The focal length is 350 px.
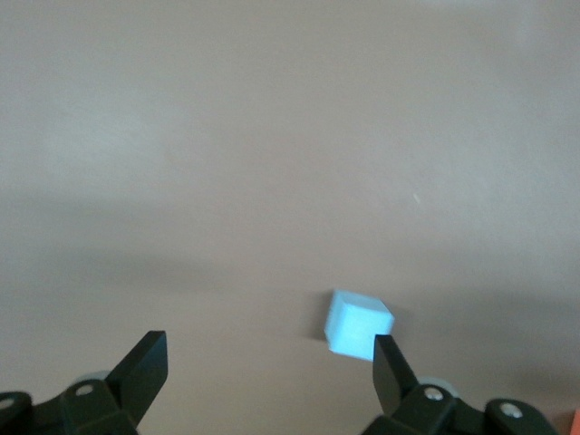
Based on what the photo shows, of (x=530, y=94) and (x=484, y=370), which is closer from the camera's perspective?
(x=530, y=94)

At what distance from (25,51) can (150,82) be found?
0.14 metres

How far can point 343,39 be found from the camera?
0.40 m

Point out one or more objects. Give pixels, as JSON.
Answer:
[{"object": "blue block", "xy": [357, 323]}]

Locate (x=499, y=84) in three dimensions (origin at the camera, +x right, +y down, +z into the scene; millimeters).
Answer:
(246, -162, 413)

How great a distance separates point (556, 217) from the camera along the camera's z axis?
43.6 cm

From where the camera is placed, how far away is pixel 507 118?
0.42 meters

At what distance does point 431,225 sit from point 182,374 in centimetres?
37.2

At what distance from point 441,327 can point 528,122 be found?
27.4cm

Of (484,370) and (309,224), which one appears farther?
(484,370)

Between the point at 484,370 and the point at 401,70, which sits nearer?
the point at 401,70

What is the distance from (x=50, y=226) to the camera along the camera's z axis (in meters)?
0.42

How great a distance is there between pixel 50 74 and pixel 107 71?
6.6 cm

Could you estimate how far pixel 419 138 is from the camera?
42.0 centimetres

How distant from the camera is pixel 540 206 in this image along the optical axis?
0.43m

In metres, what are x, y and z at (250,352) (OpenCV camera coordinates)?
(-0.054, 0.168, 0.450)

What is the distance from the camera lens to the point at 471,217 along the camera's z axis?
43.4 centimetres

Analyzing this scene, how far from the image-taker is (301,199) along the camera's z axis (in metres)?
0.43
